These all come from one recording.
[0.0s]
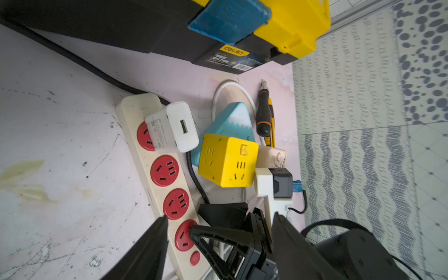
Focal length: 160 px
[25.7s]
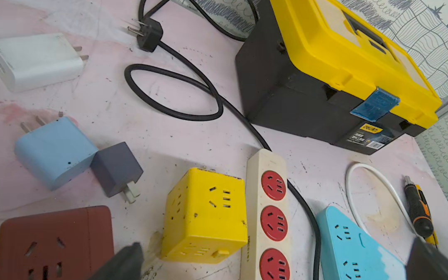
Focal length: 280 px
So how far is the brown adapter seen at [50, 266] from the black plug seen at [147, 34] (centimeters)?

approximately 27.1 centimetres

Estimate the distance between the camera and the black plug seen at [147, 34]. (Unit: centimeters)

approximately 37.9 centimetres

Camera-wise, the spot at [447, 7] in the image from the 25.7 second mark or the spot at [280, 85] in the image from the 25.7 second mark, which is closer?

the spot at [280, 85] in the image from the 25.7 second mark

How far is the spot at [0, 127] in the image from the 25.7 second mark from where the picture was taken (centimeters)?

approximately 27.8 centimetres

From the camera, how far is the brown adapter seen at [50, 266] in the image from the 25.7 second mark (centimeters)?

approximately 19.5 centimetres

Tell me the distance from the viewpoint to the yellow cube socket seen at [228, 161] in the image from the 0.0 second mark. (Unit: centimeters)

approximately 19.3 centimetres

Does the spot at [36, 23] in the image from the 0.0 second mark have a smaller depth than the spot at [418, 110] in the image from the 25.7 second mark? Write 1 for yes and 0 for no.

1

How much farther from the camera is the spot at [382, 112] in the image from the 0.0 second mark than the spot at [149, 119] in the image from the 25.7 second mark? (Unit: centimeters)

10.7 centimetres

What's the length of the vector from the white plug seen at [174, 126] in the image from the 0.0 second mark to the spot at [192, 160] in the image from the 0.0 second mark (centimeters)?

approximately 10.4 centimetres

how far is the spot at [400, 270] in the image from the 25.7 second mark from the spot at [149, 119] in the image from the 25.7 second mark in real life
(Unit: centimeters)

approximately 37.3 centimetres

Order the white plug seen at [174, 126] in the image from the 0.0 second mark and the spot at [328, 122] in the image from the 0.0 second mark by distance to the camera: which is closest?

the white plug seen at [174, 126] in the image from the 0.0 second mark

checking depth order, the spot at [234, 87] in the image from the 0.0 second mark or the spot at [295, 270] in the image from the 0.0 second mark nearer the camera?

the spot at [295, 270] in the image from the 0.0 second mark

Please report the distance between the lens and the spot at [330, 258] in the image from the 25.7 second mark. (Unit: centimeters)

approximately 35.0 centimetres

